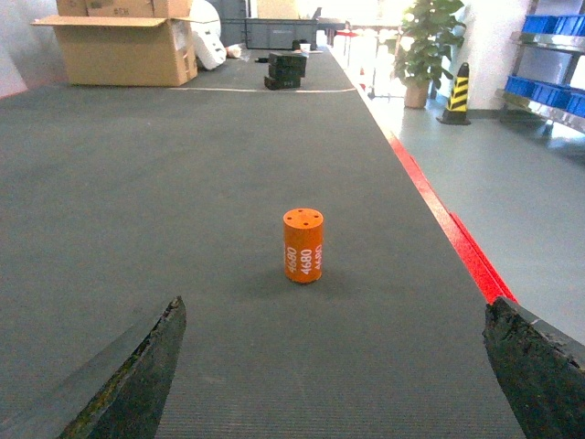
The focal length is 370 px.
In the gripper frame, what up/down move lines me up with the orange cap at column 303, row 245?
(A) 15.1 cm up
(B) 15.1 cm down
(B) 15.1 cm down
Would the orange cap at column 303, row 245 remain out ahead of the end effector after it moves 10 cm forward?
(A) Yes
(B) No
(A) Yes
